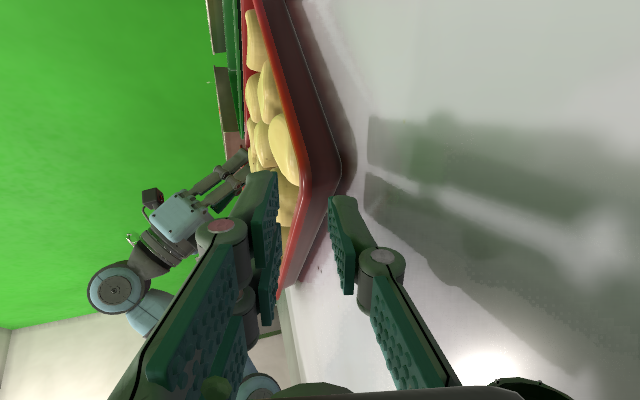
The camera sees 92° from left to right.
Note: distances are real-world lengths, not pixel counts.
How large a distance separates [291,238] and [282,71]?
0.11m

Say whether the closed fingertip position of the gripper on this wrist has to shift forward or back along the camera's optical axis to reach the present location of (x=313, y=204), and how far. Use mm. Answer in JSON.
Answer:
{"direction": "forward", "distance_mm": 64}

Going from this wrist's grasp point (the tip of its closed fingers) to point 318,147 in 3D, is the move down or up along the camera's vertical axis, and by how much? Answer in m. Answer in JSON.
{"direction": "up", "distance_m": 0.044}

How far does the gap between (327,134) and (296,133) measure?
27 mm

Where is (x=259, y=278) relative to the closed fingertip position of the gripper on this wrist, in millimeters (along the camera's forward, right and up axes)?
(-17, -16, -15)

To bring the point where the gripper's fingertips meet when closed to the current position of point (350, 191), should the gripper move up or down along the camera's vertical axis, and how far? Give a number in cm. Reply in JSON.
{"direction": "up", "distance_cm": 1.9}

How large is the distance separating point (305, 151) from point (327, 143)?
0.086ft

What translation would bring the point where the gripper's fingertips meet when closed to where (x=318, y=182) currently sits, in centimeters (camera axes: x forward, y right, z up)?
(4.3, 0.6, 2.4)

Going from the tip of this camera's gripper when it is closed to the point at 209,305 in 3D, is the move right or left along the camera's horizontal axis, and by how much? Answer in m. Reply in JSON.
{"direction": "left", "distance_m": 0.018}

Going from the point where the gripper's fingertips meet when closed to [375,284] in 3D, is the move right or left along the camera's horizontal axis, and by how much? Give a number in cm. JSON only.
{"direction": "right", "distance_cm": 2.3}

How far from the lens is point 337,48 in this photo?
168 millimetres

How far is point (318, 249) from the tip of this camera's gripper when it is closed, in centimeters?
13.4

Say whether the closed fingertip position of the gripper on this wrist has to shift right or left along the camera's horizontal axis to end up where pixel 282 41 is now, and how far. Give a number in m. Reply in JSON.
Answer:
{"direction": "left", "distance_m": 0.020}

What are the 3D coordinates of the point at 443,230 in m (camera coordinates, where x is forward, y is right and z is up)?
(0.104, 0.042, -0.010)

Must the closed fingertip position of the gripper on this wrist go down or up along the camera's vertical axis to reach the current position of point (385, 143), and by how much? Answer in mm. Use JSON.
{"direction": "up", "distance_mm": 38}

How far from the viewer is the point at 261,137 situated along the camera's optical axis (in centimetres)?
27.6

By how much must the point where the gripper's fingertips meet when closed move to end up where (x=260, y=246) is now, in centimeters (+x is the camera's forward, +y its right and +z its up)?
(-3.3, -1.2, -0.1)

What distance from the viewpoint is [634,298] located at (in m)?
0.06

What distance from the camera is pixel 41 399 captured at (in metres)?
2.36

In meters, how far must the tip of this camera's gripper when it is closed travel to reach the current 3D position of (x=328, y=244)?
0.10
